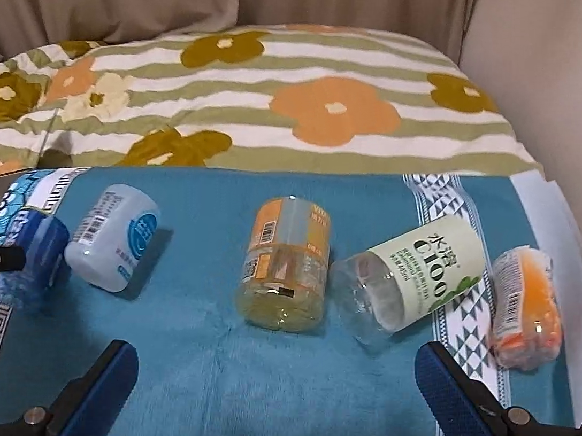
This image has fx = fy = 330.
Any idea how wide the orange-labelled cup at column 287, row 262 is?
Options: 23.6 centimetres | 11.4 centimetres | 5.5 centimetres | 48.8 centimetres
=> 5.5 centimetres
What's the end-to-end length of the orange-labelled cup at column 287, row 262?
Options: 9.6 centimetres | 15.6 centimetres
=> 9.6 centimetres
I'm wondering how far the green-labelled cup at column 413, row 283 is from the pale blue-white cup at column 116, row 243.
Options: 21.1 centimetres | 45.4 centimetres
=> 21.1 centimetres
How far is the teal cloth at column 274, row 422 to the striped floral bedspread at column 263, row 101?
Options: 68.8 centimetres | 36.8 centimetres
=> 68.8 centimetres
